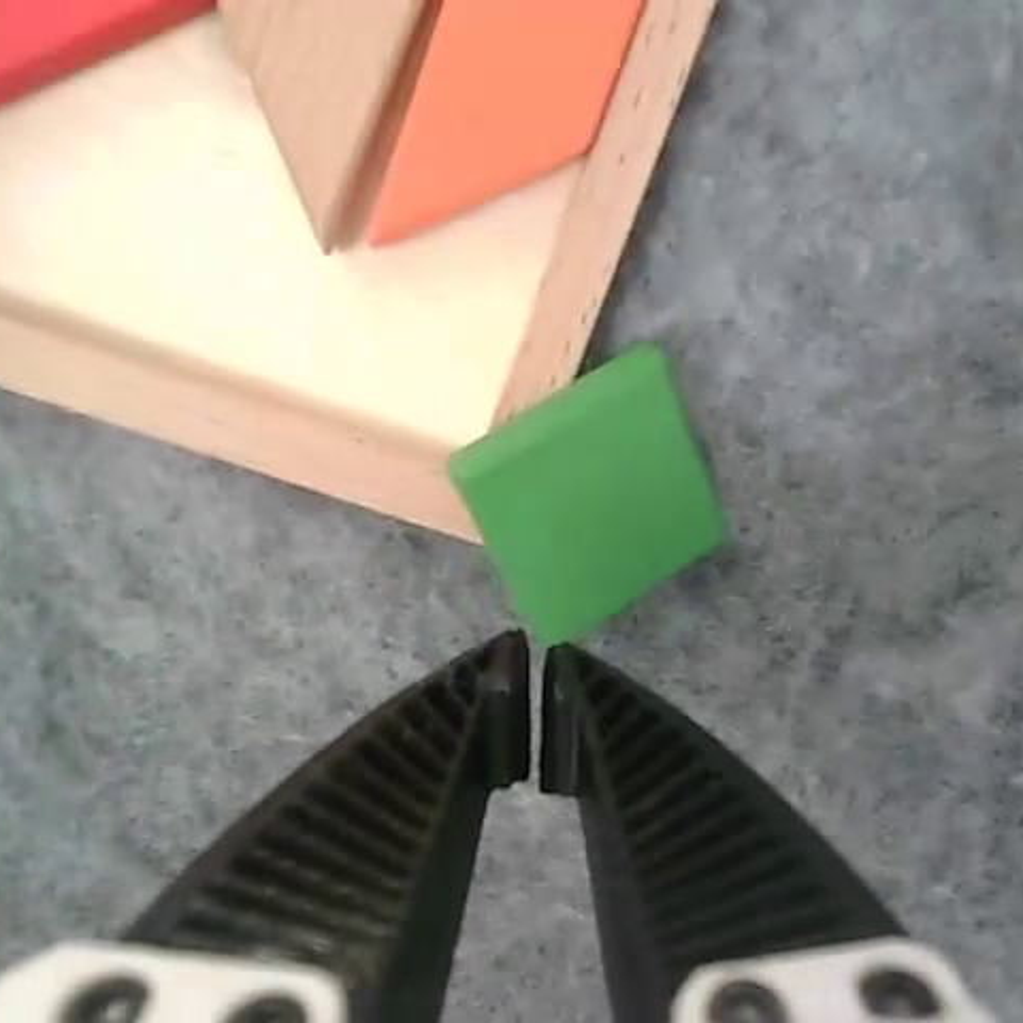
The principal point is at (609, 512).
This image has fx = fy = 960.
> How is the green square positioned relative to the camera? Give its x, y, z in m, where the axes are x right, y down, z forward.
-0.003, -0.003, 0.146
